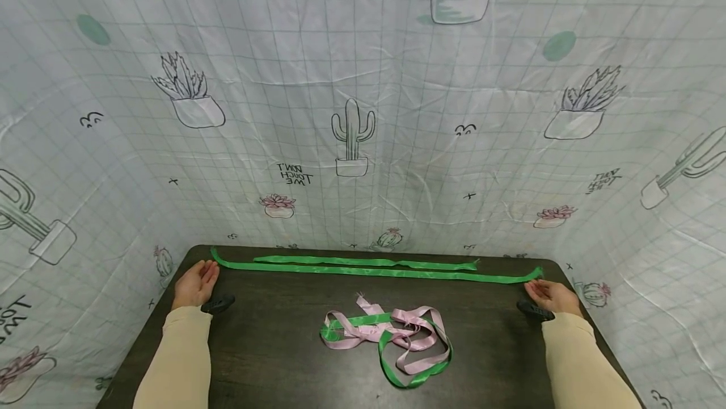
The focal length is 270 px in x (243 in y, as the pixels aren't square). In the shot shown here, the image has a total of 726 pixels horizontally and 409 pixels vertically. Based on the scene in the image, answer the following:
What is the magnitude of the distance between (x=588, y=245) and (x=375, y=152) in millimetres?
546

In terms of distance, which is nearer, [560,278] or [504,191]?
[504,191]

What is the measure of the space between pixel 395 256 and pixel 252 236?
0.377 metres

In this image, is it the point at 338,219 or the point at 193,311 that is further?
the point at 338,219

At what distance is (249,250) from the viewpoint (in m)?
0.725

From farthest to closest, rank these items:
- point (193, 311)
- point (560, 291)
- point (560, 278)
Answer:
point (560, 278)
point (560, 291)
point (193, 311)

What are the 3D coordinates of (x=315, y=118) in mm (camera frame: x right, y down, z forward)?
(-56, -148, 428)

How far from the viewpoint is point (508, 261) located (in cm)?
71.7

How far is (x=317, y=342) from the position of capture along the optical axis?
562 mm

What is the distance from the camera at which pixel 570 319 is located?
48.0 cm

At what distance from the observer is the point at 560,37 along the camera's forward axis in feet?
1.109

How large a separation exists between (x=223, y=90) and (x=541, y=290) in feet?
2.585

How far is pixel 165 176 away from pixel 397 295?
0.576 metres

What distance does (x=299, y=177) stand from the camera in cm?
53.3

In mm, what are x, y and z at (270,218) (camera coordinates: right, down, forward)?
(-188, 37, 636)

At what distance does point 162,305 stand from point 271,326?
0.254 meters

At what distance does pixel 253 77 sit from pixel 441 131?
294 millimetres

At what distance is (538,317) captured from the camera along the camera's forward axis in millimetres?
512

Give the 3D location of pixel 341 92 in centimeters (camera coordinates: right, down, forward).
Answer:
(-1.6, -18.2, 40.3)

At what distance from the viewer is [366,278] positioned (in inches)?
26.45

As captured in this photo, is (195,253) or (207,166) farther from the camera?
(195,253)

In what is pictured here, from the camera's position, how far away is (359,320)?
23.44 inches

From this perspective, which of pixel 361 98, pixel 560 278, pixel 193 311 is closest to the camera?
pixel 361 98
